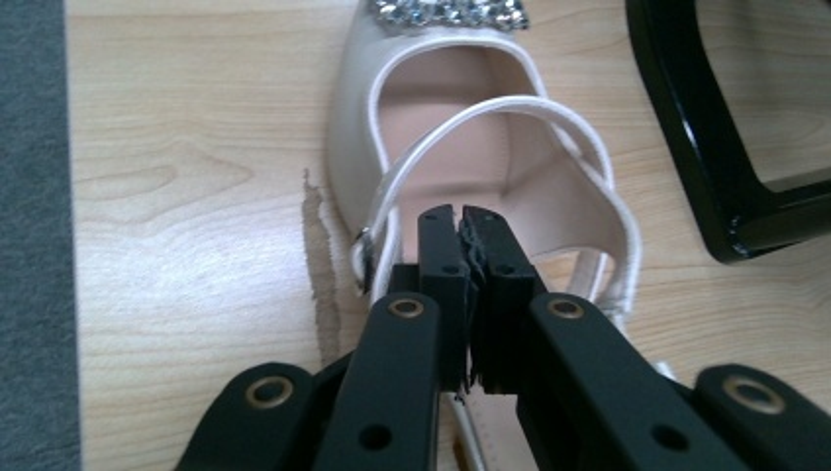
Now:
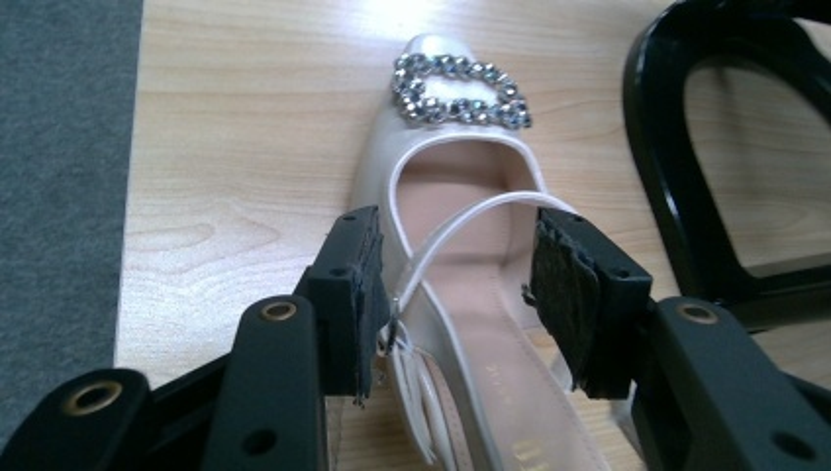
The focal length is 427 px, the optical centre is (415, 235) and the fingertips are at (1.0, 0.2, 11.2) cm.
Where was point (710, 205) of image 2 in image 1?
[726, 118]
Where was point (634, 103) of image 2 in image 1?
[639, 5]
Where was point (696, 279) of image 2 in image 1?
[713, 197]
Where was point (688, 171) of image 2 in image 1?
[701, 83]
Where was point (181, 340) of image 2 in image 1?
[151, 295]
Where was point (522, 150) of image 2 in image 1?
[519, 55]
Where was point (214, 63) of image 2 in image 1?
out of view
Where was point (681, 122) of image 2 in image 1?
[693, 28]
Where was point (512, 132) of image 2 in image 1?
[507, 35]
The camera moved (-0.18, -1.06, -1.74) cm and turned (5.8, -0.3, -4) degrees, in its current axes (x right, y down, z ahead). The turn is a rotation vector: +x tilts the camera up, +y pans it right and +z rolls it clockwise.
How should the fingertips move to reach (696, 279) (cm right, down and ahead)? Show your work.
In image 1: (713, 197)
Lens distortion: small
Corrected for the turn = (713, 197) rotated by (-5.8, 0.3, 4) degrees = (716, 261)
Disparity in x = 716 - 696 = 20 px
Pixels from centre = 716 - 415 = 301 px
Depth = (focal length · move right - pixels from centre · move ahead) / disparity = (427 · (-0.18) - 301 · (-1.74)) / 20 = (-76.86 - (-523.74)) / 20 = 446.88 / 20 = 22.3 cm
Right of the camera ≈ 14.8 cm
Down from the camera ≈ 2.3 cm
Offset = (right, down, depth) - fingertips = (14.8, 2.3, 22.3) - (1.0, 0.2, 11.2) = (13.8, 2.1, 11.1) cm
Between the fingers? no
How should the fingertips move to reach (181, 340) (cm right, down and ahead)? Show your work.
In image 1: (151, 295)
Lens distortion: small
Corrected for the turn = (151, 295) rotated by (-5.8, 0.3, 4) degrees = (144, 321)
Disparity in x = 144 - 181 = -37 px
Pixels from centre = 144 - 415 = -271 px
Depth = (focal length · move right - pixels from centre · move ahead) / disparity = (427 · (-0.18) - (-271) · (-1.74)) / (-37) = (-76.86 - 471.54) / (-37) = -548.4 / (-37) = 14.8 cm
Right of the camera = (x - centre x) · depth / focal length = (181 - 415) · 14.8 / 427 = -8.1 cm
Down from the camera = (y - centre y) · depth / focal length = (340 - 235) · 14.8 / 427 = 3.6 cm
Offset = (right, down, depth) - fingertips = (-8.1, 3.6, 14.8) - (1.0, 0.2, 11.2) = (-9.1, 3.4, 3.6) cm
Between the fingers? no
